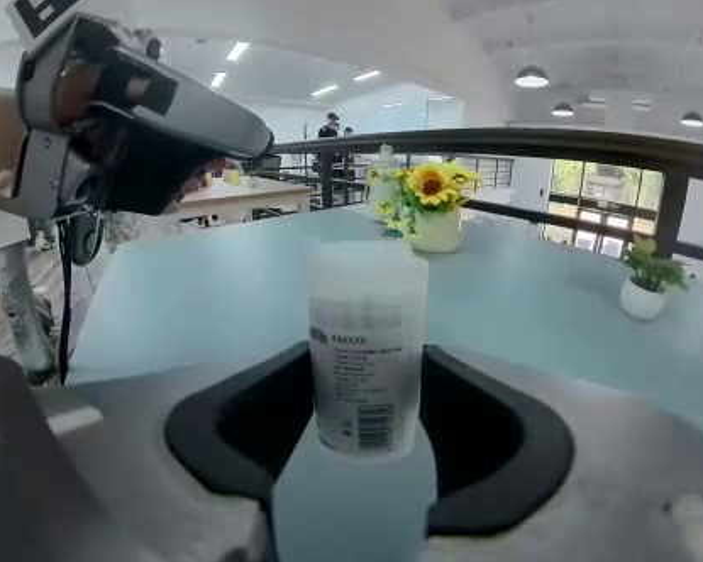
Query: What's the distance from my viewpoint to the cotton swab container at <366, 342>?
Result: I'd estimate 8.4 cm.
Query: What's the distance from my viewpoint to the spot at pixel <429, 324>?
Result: I'd estimate 27.0 cm.
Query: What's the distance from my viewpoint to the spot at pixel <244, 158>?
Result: I'd estimate 12.9 cm.
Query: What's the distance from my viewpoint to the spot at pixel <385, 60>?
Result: I'd estimate 261.0 cm.
